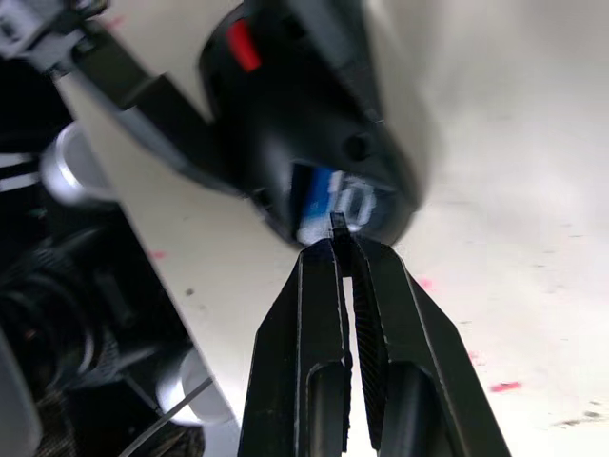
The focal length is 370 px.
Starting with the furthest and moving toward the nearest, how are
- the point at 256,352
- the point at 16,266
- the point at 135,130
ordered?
the point at 16,266
the point at 135,130
the point at 256,352

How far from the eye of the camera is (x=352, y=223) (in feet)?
0.445

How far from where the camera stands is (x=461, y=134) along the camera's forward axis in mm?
132

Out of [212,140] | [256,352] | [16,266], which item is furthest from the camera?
[16,266]

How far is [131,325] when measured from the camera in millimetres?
314

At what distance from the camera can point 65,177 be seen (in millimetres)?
317

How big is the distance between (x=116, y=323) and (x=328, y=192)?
0.830 ft

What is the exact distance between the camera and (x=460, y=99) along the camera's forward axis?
0.423 ft

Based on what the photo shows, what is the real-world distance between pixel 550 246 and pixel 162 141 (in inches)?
5.55

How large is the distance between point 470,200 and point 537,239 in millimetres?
27

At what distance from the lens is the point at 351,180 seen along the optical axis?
0.128 m

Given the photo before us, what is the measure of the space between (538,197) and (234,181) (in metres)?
0.111

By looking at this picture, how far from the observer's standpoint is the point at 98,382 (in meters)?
0.322

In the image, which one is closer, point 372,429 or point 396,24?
point 372,429

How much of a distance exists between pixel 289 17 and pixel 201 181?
0.207 ft

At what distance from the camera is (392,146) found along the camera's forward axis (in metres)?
0.125

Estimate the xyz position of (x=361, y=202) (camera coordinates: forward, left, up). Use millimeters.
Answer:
(131, -22, 9)

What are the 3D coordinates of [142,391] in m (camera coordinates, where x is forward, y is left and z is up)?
(0.346, 0.149, -0.157)

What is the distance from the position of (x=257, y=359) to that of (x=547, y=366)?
5.36 inches

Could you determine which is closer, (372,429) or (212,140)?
(372,429)

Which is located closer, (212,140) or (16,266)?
(212,140)

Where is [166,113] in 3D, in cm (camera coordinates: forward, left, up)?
(12.4, 4.5, 3.8)

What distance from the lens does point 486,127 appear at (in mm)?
128
